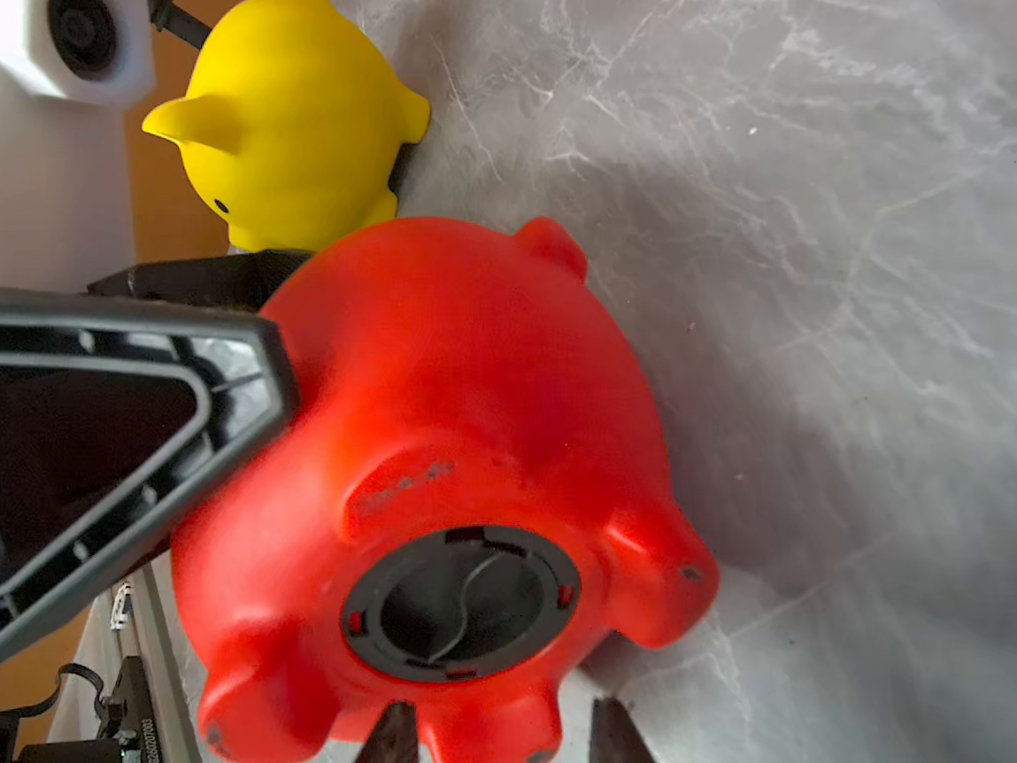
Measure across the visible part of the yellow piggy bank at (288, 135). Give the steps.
Physical size ~ 10.6 cm
Endpoints: (212, 208), (378, 51)
Size in pixels = sqrt((378 - 212)**2 + (208 - 51)**2) = 228 px
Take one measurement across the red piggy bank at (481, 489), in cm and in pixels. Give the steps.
Physical size ~ 9.5 cm
Endpoints: (179, 605), (659, 422)
Size in pixels = sqrt((659 - 179)**2 + (605 - 422)**2) = 514 px
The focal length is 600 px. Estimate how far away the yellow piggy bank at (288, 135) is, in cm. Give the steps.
Distance = focal length * physical size / size in pixels = 600 * 10.6 / 228 = 27.9 cm
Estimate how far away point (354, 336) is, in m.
0.102
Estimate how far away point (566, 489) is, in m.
0.097
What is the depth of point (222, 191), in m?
0.273
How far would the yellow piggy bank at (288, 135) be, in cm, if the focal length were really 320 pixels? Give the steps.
Distance = focal length * physical size / size in pixels = 320 * 10.6 / 228 = 14.9 cm
